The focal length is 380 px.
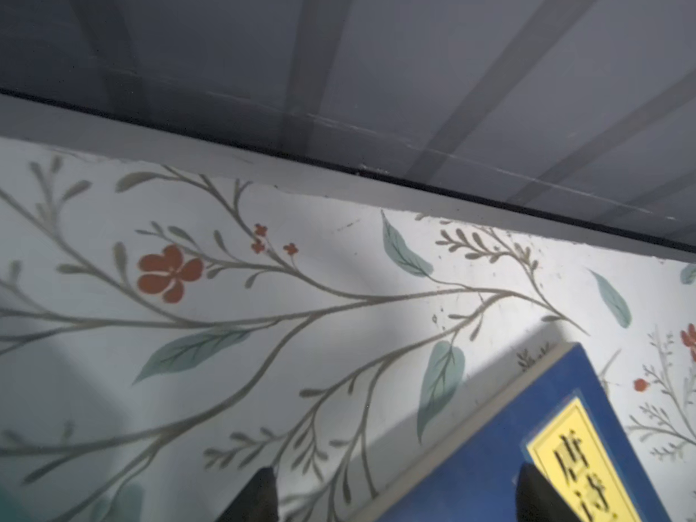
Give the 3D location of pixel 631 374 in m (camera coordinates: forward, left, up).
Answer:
(0.156, -0.128, -0.048)

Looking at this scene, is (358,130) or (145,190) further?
(358,130)

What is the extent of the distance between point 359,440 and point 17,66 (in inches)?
5.88

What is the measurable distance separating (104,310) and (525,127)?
14.6cm

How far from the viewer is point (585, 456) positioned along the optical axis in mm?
127

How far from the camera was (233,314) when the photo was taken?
119mm

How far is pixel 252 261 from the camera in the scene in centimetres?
12.5

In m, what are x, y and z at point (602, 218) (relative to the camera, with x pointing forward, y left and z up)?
(0.191, -0.139, 0.022)

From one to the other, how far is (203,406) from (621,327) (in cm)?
17.4

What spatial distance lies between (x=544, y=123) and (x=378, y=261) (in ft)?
0.252

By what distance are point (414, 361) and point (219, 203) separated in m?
0.081

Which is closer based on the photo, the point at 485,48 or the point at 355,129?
the point at 485,48

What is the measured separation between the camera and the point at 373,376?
126mm

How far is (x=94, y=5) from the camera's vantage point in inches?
4.24

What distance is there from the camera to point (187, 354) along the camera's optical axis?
114 mm

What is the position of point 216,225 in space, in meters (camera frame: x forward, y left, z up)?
(0.125, 0.040, 0.010)

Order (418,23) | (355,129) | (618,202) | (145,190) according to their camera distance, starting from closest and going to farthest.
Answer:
(418,23), (145,190), (355,129), (618,202)

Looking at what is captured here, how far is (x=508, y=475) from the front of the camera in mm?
118

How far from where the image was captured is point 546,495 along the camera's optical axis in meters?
0.075

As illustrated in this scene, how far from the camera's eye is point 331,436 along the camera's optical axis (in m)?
0.118

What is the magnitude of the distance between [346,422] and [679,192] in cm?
18.3

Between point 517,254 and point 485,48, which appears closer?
point 485,48

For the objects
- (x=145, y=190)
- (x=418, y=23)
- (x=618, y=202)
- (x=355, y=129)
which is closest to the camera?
(x=418, y=23)
